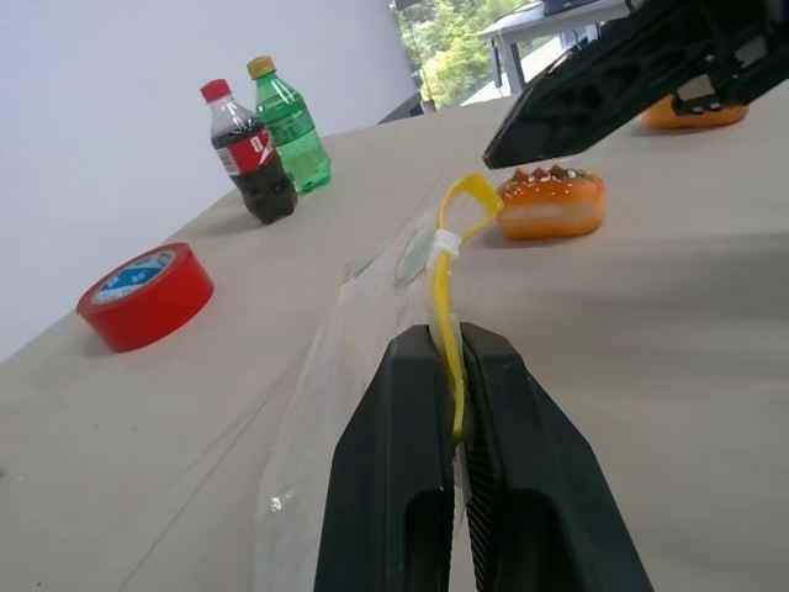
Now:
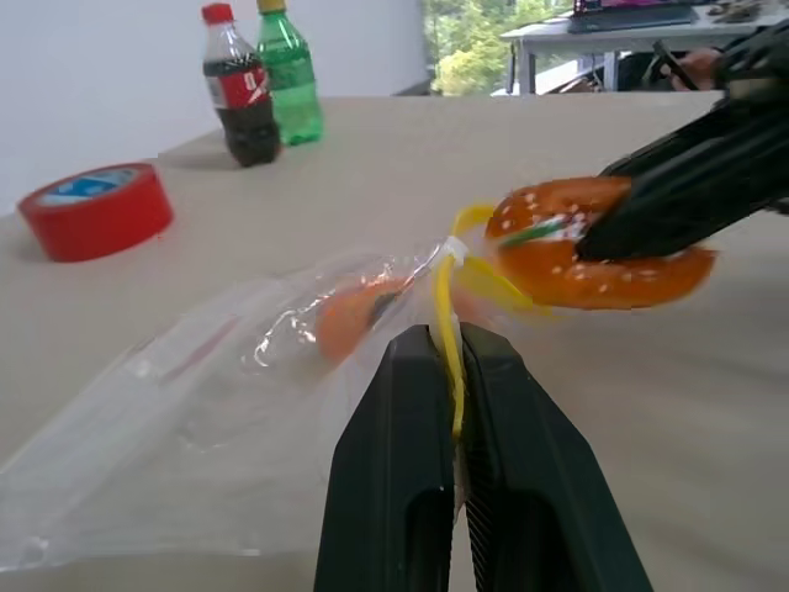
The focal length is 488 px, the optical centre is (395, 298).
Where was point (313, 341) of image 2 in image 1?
hidden
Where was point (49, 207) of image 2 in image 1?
[105, 304]
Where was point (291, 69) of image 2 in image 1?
[291, 122]
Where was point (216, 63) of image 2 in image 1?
[223, 135]
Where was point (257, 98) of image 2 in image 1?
[266, 157]
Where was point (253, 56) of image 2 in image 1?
[254, 119]
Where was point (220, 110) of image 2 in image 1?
[234, 177]
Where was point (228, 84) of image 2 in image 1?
[237, 151]
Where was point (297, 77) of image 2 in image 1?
[298, 128]
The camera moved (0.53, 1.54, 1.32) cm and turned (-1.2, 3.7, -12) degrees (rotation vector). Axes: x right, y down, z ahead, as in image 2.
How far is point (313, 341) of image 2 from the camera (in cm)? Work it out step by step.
Match in image 1: hidden, so can't triangulate
Depth by eye ≈ 23.2 cm
